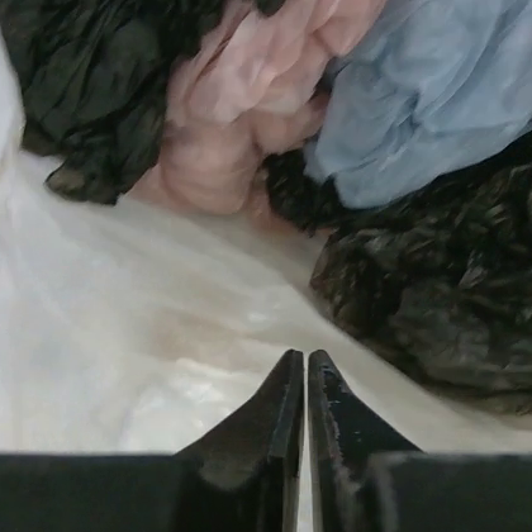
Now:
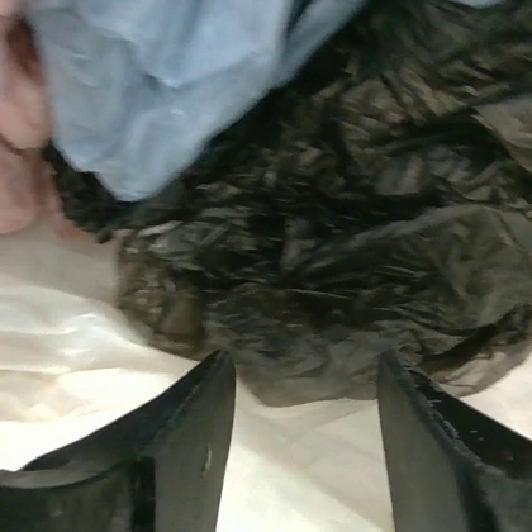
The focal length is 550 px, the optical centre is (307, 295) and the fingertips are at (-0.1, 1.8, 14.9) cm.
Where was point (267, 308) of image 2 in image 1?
[447, 307]
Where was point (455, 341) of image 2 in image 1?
out of view
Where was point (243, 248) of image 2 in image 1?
[435, 262]
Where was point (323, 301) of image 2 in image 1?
[491, 313]
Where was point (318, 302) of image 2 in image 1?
[486, 312]
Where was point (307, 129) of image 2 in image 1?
[499, 191]
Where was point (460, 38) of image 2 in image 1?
out of view
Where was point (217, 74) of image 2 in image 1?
[472, 130]
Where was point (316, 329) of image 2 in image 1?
[479, 334]
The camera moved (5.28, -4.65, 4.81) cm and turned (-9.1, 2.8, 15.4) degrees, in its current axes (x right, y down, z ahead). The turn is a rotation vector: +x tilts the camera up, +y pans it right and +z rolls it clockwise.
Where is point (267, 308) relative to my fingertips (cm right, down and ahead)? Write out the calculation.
Match in image 1: (447, 307)
Lens distortion: small
With the camera's turn undone = (447, 307) rotated by (9.1, -2.8, -15.4) degrees = (407, 186)
Parallax in x = 407 - 267 = 140 px
Pixels from centre = 407 - 307 = 100 px
Depth = (focal length * move right - pixels from centre * move ahead) / parallax = (550 * 5.28 - 100 * 4.81) / 140 = (2904 - 481) / 140 = 2423 / 140 = 17.3 cm
Right of the camera = (x - centre x) * depth / focal length = (267 - 307) * 17.3 / 550 = -1.3 cm
Down from the camera = (y - centre y) * depth / focal length = (308 - 295) * 17.3 / 550 = 0.4 cm
Offset = (right, down, depth) - fingertips = (-1.3, 0.4, 17.3) - (-0.1, 1.8, 14.9) = (-1.2, -1.4, 2.4) cm
Would closing now pinch that exact spot? no
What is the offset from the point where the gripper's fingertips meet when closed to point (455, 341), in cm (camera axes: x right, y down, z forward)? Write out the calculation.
Match in image 1: out of view, so can't triangulate
Depth ~ 17.0 cm
Right of the camera = (x - centre x) * depth / focal length = (455 - 307) * 17.0 / 550 = 4.6 cm
Down from the camera = (y - centre y) * depth / focal length = (341 - 295) * 17.0 / 550 = 1.4 cm
Offset = (right, down, depth) - fingertips = (4.6, 1.4, 17.0) - (-0.1, 1.8, 14.9) = (4.7, -0.4, 2.1) cm
Would closing now pinch that exact spot? no
